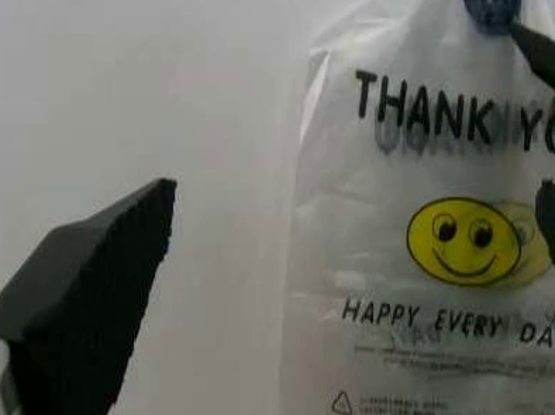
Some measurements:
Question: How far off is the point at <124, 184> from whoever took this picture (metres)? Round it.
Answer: 0.39 metres

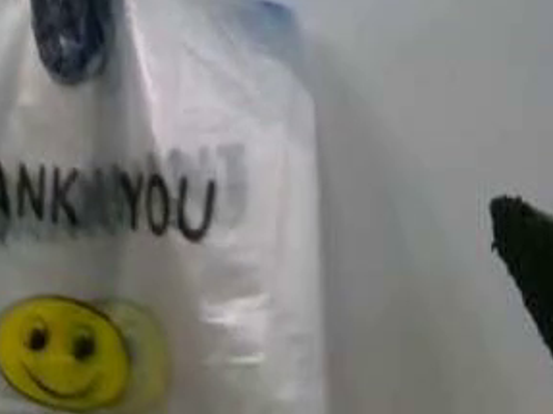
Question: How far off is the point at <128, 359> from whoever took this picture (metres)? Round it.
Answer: 0.41 metres

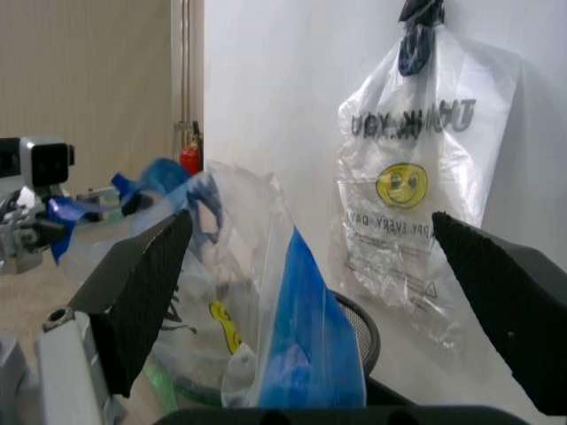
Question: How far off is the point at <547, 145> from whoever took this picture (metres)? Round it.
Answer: 0.40 metres

